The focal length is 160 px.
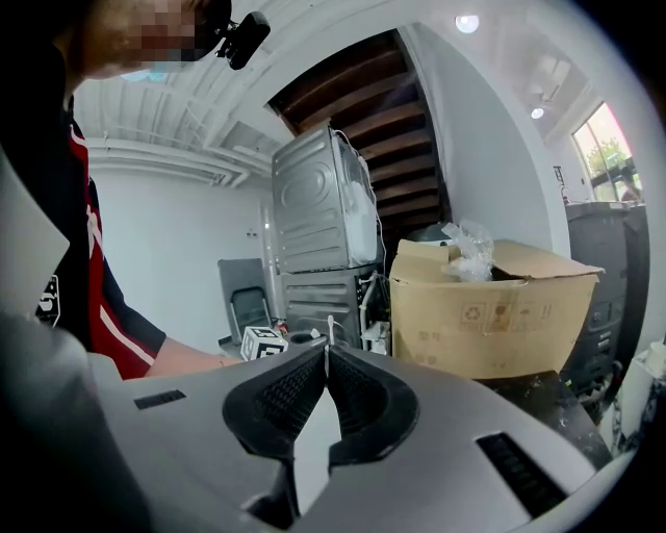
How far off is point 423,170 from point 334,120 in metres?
1.08

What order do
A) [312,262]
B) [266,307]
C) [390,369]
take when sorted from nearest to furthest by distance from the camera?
[390,369] < [312,262] < [266,307]

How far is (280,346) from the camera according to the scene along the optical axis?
0.29 m

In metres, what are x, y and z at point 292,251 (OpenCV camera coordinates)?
(-0.237, -0.082, 0.899)

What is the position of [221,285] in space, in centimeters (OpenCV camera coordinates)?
(-146.6, 26.6, 179.1)

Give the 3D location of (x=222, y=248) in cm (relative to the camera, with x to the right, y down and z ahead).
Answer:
(-153.9, -23.7, 190.5)

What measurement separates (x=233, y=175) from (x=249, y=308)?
6.171ft

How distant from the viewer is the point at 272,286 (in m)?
2.50

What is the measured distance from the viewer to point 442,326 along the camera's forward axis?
12.15 inches

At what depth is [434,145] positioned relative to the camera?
1.19 meters

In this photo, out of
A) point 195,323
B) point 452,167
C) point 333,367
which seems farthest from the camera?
point 195,323

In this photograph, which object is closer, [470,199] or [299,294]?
[299,294]

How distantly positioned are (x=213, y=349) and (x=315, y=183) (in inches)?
88.42

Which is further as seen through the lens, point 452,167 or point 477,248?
point 452,167

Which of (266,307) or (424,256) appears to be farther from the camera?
(266,307)

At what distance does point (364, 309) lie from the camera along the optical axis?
2.288ft

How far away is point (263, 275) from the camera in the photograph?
7.379ft

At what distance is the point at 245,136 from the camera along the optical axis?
151.2 cm

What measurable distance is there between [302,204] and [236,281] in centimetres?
159.9

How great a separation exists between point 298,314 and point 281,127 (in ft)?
6.06

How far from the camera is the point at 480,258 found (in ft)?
1.10

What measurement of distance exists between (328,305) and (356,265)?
0.25 meters

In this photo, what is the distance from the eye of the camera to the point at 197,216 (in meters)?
1.63
